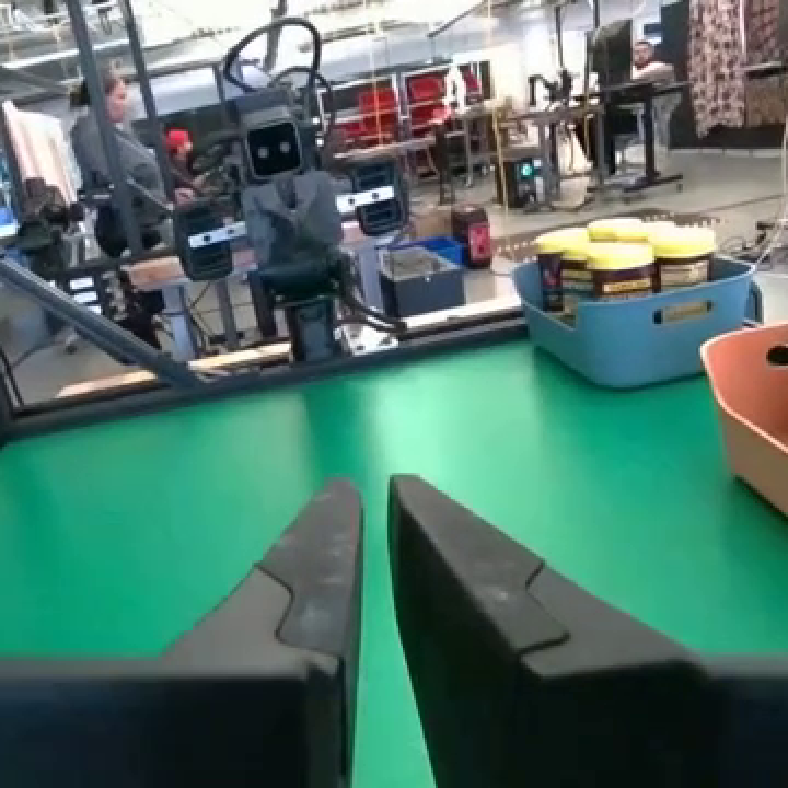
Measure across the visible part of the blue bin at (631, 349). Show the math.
Actual size ≈ 18.2 cm
Edge pixels: (529, 326), (744, 321)
Apparent size = √((744 - 529)² + (326 - 321)²) = 215 px
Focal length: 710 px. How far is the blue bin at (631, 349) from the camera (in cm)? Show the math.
Distance from the camera = focal length × actual size / apparent size = 710 × 18.2 / 215 = 60.1 cm
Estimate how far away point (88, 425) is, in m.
0.759
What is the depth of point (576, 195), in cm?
432.9
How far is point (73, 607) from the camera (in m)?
0.432
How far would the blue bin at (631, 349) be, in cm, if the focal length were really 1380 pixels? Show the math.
Distance from the camera = focal length × actual size / apparent size = 1380 × 18.2 / 215 = 116.8 cm
